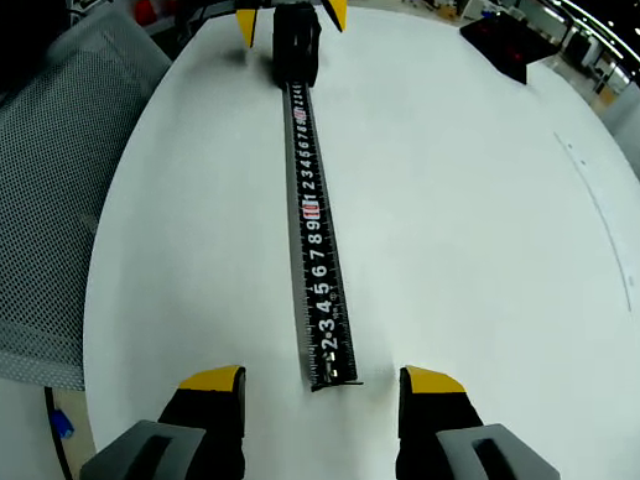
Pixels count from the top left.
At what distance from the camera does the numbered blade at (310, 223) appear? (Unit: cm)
15.9
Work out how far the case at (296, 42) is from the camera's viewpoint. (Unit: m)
0.204
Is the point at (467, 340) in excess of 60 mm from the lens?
yes
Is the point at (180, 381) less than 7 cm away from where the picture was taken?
no
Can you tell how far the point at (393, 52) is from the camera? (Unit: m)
0.280
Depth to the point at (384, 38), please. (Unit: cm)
30.3
